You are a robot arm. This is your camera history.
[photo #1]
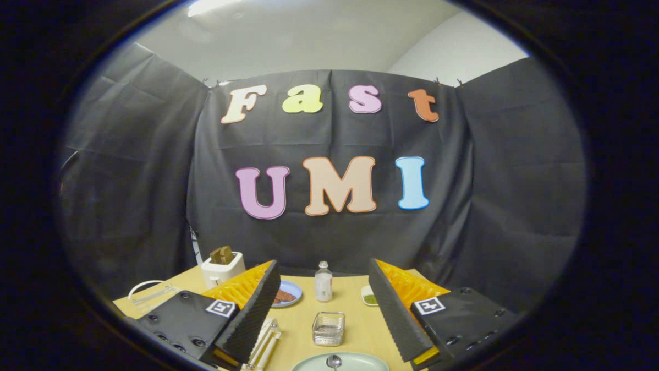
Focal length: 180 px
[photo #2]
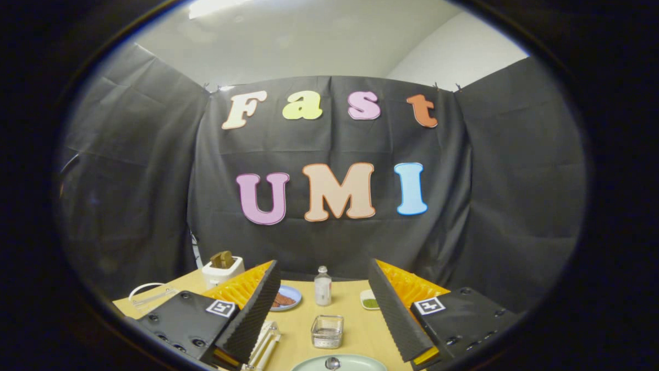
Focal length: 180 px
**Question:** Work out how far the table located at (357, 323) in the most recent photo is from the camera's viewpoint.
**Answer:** About 0.405 m.

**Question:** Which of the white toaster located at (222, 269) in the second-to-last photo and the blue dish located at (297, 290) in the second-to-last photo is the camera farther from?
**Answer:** The blue dish.

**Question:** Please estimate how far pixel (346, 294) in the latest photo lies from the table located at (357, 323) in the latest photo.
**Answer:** Roughly 0.204 m.

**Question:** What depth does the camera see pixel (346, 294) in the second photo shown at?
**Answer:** The depth is 0.608 m.

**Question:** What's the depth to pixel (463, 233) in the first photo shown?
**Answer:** 0.808 m.

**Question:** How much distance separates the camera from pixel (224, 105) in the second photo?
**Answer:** Looks like 0.952 m.

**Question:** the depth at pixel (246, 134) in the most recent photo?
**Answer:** About 0.916 m.

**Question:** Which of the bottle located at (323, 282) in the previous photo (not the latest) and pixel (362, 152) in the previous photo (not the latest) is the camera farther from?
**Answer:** I'd go with pixel (362, 152) in the previous photo (not the latest).

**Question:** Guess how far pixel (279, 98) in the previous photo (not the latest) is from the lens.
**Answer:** Pixel (279, 98) in the previous photo (not the latest) sits about 0.911 m away.

